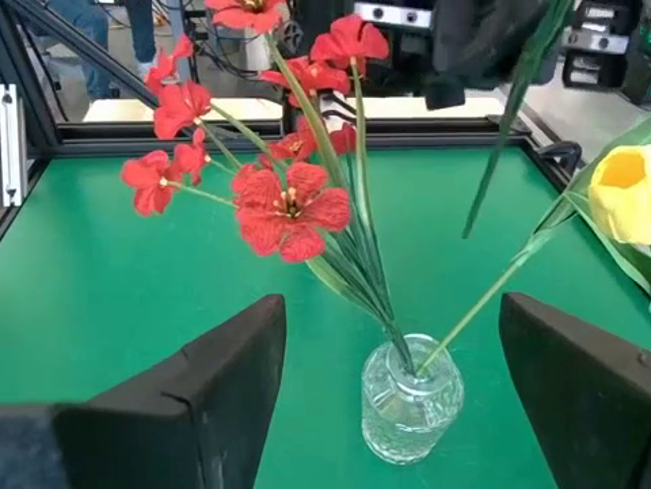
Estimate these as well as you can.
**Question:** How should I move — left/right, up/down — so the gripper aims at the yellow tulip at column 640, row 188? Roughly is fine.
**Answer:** 9cm right; 2cm up

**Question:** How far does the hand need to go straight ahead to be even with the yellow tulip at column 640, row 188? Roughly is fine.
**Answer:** 5cm

